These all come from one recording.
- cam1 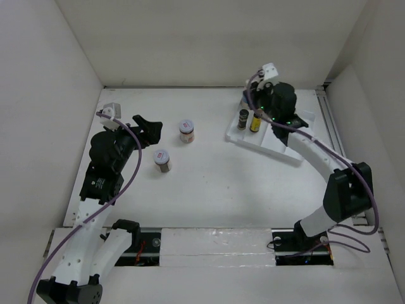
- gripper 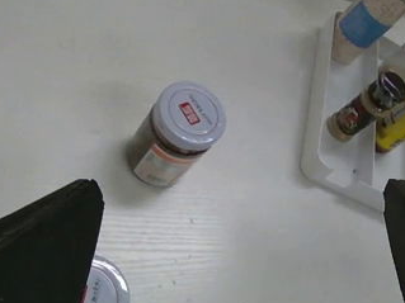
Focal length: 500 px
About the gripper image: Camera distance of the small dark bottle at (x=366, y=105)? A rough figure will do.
55 centimeters
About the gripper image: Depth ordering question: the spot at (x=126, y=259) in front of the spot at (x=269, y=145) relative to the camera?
Yes
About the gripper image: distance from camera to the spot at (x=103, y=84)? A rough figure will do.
51 centimeters
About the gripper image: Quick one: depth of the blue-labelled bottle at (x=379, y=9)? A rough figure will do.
58 centimeters
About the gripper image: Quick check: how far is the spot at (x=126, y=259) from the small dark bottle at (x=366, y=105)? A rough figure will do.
31 centimeters
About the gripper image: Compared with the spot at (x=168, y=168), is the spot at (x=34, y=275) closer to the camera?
Yes
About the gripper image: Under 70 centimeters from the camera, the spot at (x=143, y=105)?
Yes
